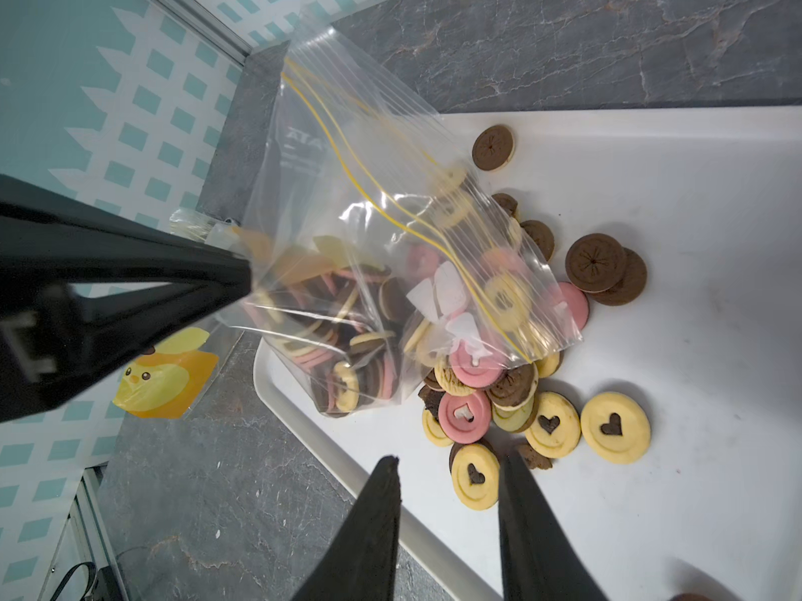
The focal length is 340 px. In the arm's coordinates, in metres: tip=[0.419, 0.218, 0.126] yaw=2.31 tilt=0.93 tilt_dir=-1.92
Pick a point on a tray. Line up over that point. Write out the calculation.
Tray: at (741, 349)
Where the gripper would land: (548, 451)
Gap right in the picture ≈ 0.089 m
Gap up in the picture ≈ 0.044 m
Picture right, in the arm's axes = (cos(yaw), sin(yaw)) = (cos(2.31), sin(2.31)) = (-0.674, 0.739)
Picture up, in the arm's axes = (-sin(yaw), cos(yaw)) = (-0.739, -0.674)
Move = gap right × picture right + gap up × picture up = 0.089 × (-0.674, 0.739) + 0.044 × (-0.739, -0.674) = (-0.093, 0.036) m
Target = tip + move = (0.419, 0.218) + (-0.093, 0.036) = (0.326, 0.254) m
Length of the move = √((-0.093)² + 0.036²) = 0.100 m
Lined up already (within 0.02 m)? 0.100 ≥ 0.02, so no
